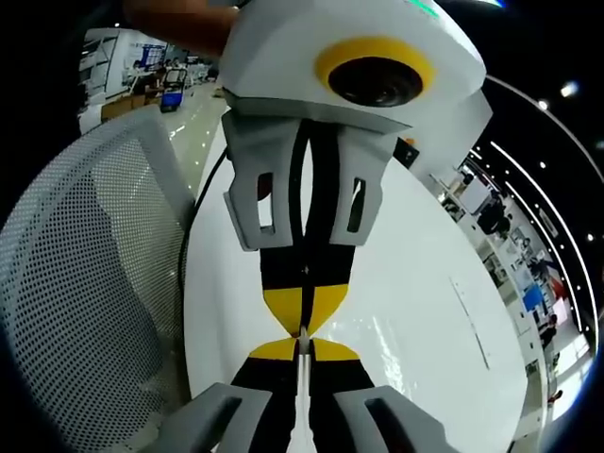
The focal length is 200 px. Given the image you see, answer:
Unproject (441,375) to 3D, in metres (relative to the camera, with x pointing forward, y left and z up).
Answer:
(0.218, -0.238, -0.233)

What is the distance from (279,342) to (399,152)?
2602mm

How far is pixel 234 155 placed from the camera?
0.08 m

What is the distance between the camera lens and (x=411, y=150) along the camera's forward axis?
1991mm

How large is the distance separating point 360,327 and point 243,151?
24.2 cm

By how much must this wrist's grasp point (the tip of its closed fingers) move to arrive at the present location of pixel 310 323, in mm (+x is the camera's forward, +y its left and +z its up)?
(1, 6, -2)

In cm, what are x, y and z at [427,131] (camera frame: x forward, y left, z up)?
(184.6, -156.1, 134.0)

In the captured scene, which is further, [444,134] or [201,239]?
[444,134]

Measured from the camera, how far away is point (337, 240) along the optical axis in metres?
0.11

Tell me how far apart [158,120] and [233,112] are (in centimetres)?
22.2

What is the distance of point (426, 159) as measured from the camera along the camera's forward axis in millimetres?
2065

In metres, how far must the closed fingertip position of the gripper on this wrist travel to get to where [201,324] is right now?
0.12

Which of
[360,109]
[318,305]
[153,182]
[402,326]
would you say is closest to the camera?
[360,109]

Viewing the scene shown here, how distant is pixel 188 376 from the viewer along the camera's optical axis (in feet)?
0.41

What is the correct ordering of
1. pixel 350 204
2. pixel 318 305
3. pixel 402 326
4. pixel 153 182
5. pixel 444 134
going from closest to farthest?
pixel 350 204, pixel 318 305, pixel 153 182, pixel 402 326, pixel 444 134

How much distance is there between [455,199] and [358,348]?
2.38m

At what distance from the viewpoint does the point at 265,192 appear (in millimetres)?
97

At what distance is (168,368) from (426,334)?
373 millimetres

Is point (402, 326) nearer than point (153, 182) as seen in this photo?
No

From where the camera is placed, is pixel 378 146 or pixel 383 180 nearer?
pixel 378 146

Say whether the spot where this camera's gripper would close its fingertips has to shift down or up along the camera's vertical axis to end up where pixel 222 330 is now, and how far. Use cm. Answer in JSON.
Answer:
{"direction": "down", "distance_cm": 3.5}

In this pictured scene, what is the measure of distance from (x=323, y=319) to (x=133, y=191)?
226 millimetres

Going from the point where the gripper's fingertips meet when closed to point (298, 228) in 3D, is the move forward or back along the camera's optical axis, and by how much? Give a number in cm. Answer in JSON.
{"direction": "back", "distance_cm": 2.0}

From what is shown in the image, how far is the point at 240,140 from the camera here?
3.01 inches

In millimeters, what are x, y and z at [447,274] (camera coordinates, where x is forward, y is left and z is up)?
(453, -415, -99)

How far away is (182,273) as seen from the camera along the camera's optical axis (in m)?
0.20

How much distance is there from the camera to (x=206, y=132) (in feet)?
7.00
